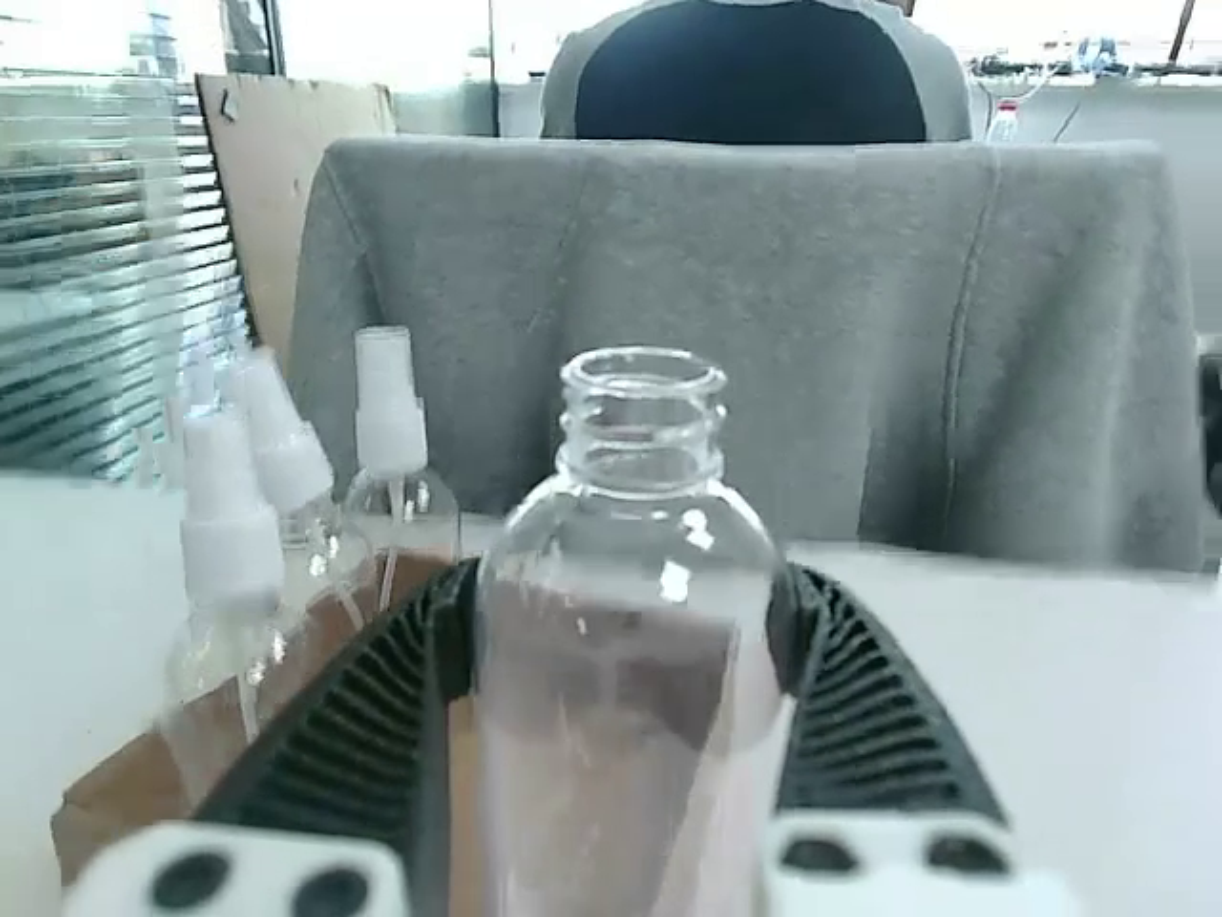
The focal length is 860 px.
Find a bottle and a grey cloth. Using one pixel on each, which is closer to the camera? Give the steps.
Bottle: at (631, 686), depth ≈ 11.2 cm
Grey cloth: at (948, 329), depth ≈ 46.9 cm
Compare the depths: 11.2 < 46.9
Closer: bottle
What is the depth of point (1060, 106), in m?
2.158
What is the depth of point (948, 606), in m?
0.415
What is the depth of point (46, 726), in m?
0.339
